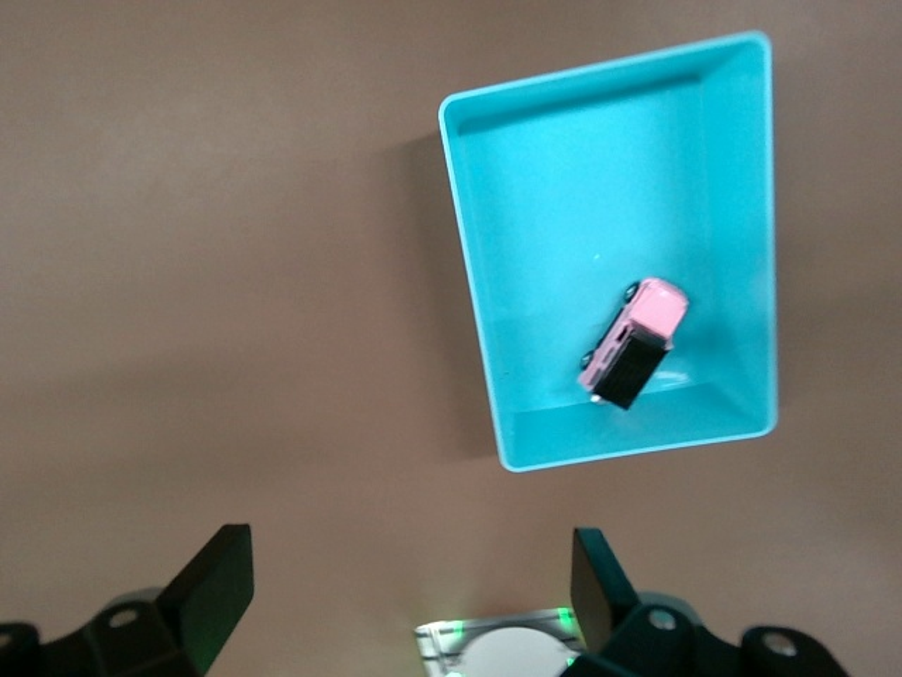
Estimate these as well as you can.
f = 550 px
Right now, the turquoise bin at pixel (602,177) is 17.1 inches from the gripper tips.
Right now, the pink jeep toy at pixel (637,342) is 14.3 inches from the gripper tips.
